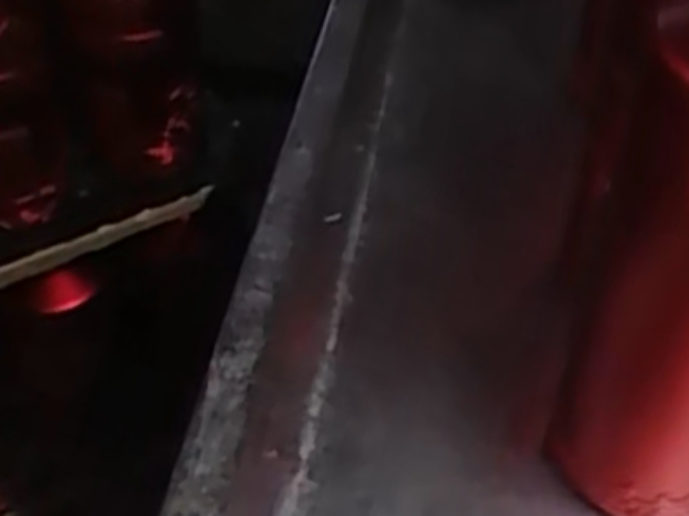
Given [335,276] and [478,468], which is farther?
[335,276]

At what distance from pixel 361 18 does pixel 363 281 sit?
0.229 m

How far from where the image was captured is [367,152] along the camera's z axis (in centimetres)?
51.5

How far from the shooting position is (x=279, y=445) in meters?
0.385

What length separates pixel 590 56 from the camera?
1.840 ft

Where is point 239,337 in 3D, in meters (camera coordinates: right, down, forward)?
(-0.040, 0.031, 0.417)

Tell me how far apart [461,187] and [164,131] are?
0.745ft

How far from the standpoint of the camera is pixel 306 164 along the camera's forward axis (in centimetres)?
49.9

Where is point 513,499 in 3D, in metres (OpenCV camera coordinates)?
(0.061, 0.087, 0.378)

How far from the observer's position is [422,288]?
46.2cm

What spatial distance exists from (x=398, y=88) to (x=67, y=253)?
23.1 centimetres

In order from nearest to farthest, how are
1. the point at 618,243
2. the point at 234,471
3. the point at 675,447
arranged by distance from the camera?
the point at 675,447
the point at 234,471
the point at 618,243

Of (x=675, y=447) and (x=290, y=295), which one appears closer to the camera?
(x=675, y=447)

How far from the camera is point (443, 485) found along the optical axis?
38.3cm

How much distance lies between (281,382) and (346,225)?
0.095 metres

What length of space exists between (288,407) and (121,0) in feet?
0.976

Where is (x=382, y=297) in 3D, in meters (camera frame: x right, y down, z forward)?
(0.017, 0.017, 0.453)

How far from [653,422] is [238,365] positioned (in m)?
0.157

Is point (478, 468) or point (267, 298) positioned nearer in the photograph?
point (478, 468)

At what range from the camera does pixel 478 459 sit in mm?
392

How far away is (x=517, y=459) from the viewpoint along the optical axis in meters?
0.391

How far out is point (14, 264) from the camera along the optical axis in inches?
24.92

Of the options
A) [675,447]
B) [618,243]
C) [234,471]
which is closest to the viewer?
[675,447]
